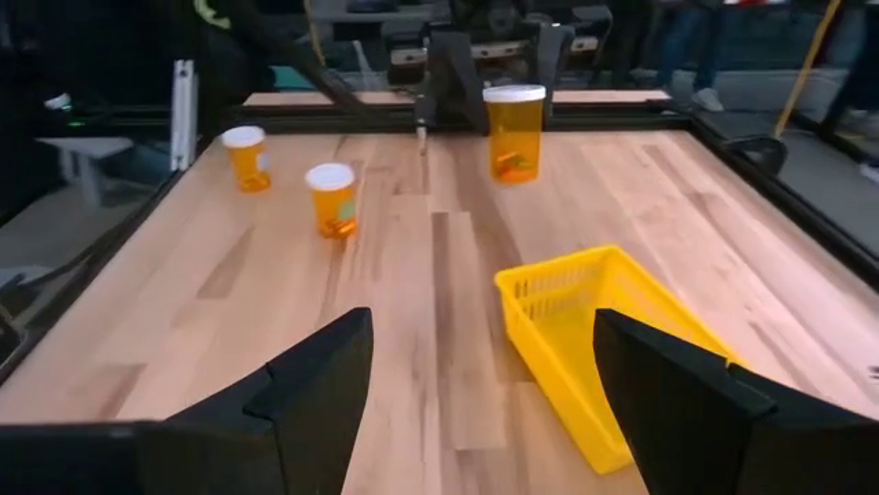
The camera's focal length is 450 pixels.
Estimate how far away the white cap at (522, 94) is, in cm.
31.7
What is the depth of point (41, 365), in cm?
33.4
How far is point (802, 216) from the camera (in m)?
0.492
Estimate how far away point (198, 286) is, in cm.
40.5
